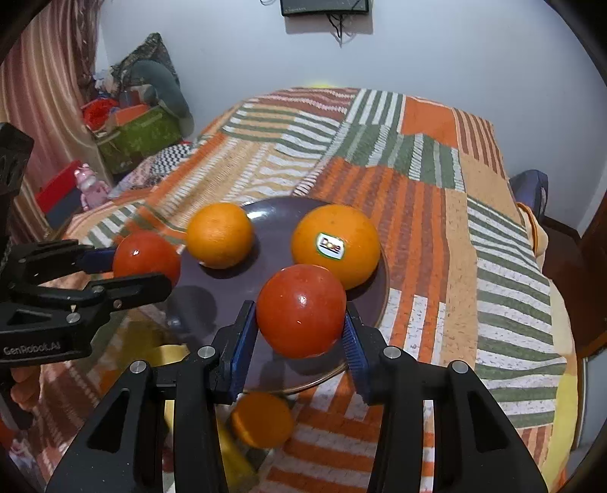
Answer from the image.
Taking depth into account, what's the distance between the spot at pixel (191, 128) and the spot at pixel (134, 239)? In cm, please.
159.5 centimeters

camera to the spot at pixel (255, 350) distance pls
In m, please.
0.164 meters

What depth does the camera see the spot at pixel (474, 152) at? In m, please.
0.307 meters

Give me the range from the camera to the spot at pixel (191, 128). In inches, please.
52.6 inches

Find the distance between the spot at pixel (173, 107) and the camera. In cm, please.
110.3 centimeters

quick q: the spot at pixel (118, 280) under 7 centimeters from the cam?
No

